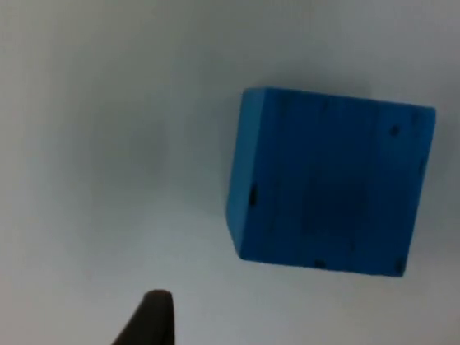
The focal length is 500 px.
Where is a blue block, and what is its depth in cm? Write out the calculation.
Location: (328, 181)
Endpoints: (317, 269), (339, 95)
Size in the image = √((339 − 317)² + (269 − 95)²) = 175 px
Physical size ≈ 4.9 cm
Distance = focal length × physical size ÷ size in the image = 500 × 4.9 ÷ 175 = 14.0 cm
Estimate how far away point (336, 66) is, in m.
0.19
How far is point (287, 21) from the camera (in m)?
0.19
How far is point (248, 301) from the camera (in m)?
0.20
